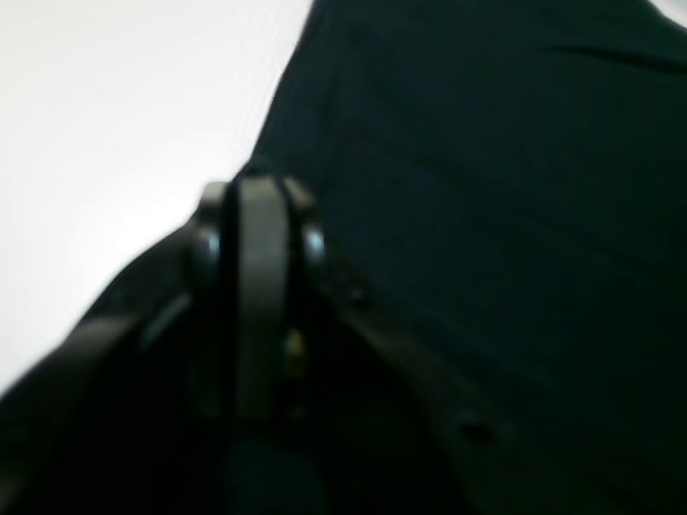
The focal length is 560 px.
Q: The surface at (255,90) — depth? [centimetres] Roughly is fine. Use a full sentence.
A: From where the picture was taken, the surface at (255,90) is about 25 cm away.
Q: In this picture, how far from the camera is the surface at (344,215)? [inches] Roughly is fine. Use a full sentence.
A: From the lens, the surface at (344,215) is about 9 in away.
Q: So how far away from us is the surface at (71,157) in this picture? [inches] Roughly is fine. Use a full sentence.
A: The distance between the lens and the surface at (71,157) is 8 in.
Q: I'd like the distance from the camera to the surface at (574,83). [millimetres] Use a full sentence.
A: The z-distance from the camera to the surface at (574,83) is 341 mm.
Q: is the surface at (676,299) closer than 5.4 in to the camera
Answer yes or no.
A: No.
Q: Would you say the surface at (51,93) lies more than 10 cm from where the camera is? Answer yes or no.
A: Yes.
